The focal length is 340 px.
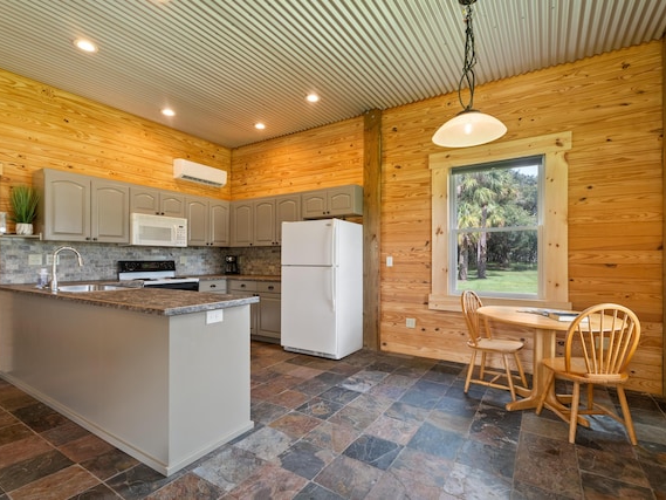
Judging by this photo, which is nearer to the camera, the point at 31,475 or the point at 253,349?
the point at 31,475

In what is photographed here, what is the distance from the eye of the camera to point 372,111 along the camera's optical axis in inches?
168

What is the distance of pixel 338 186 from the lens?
432cm

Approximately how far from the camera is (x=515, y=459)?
1.96 meters

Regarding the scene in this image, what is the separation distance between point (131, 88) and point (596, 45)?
454 centimetres

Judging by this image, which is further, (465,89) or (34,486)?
(465,89)

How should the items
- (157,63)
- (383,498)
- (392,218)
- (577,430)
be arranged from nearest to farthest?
(383,498) → (577,430) → (157,63) → (392,218)

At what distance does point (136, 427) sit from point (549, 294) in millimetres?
3497

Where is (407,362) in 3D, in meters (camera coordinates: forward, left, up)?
(3.74, -0.82, -1.23)

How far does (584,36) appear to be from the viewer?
2.87 metres

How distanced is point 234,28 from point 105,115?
2.43 metres

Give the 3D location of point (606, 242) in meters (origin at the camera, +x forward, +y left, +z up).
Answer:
(3.06, -2.44, 0.06)

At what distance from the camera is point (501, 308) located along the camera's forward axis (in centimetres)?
299

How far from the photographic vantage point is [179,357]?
6.13 ft

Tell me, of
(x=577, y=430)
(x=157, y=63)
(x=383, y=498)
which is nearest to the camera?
(x=383, y=498)

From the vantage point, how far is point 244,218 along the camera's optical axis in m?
5.23

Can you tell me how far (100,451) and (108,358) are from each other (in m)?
0.52

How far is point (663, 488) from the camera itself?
5.62 feet

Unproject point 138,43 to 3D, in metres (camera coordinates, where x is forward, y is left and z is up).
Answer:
(2.92, 1.67, 1.77)

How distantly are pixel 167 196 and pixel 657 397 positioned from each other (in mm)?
5515

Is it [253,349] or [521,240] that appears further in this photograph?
[253,349]

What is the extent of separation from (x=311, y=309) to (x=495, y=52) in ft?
10.2

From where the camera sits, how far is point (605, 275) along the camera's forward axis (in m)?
3.07
